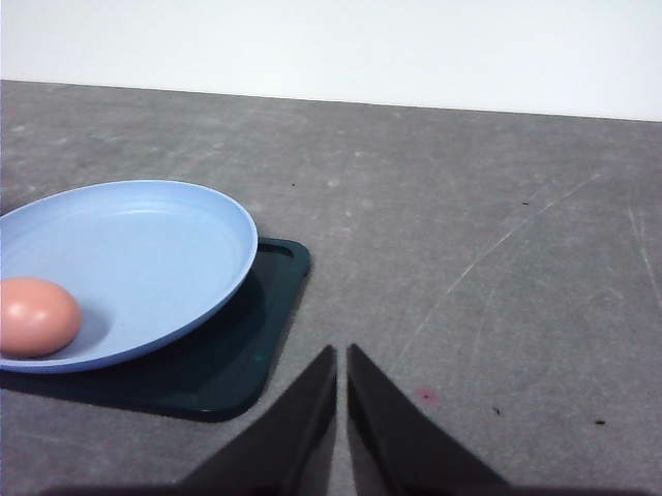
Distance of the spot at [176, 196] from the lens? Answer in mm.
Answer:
Around 389 millimeters.
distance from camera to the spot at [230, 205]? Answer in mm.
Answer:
Close to 367 millimeters.
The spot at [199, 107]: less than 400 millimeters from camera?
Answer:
nope
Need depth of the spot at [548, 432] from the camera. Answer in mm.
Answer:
The depth is 244 millimeters.
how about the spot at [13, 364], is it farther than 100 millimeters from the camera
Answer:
yep
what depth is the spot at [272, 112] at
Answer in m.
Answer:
0.673 meters or so.
